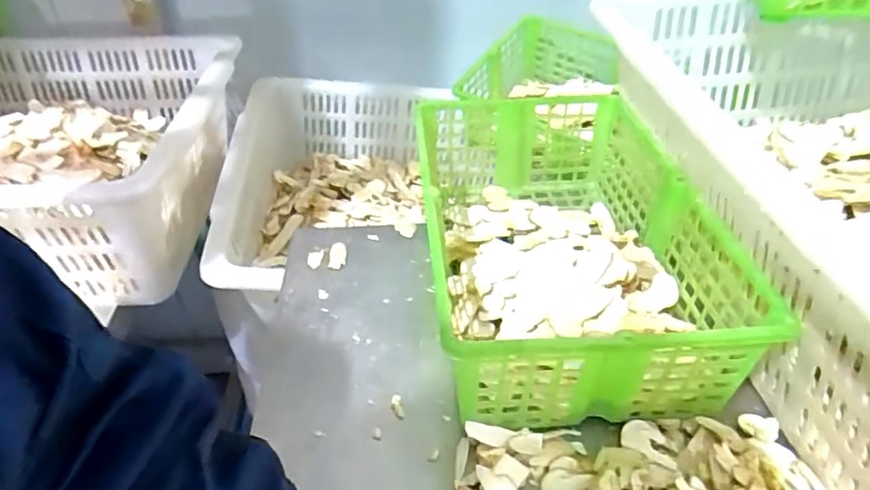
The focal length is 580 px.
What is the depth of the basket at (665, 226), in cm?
50.6
